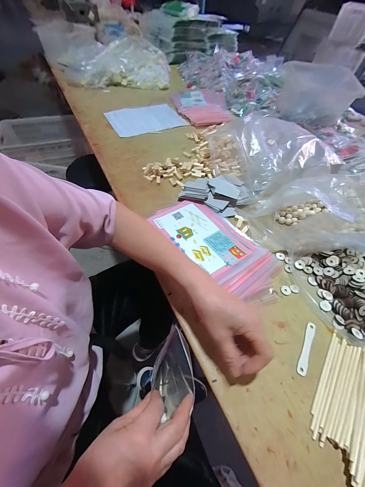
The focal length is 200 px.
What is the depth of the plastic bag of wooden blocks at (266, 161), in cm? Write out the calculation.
Edge pixels: (215, 174), (315, 136)
Actual size ≈ 31.6 cm
Size in the image = √((315 - 215)² + (174 - 136)²) = 107 px
Distance from the camera = focal length · actual size / size in the image = 200 · 31.6 / 107 = 59.1 cm
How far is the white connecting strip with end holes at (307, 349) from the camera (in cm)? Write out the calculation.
Edge pixels: (311, 322), (300, 375)
Actual size ≈ 9.4 cm
Size in the image = √((311 - 300)² + (375 - 322)²) = 54 px
Distance from the camera = focal length · actual size / size in the image = 200 · 9.4 / 54 = 34.8 cm
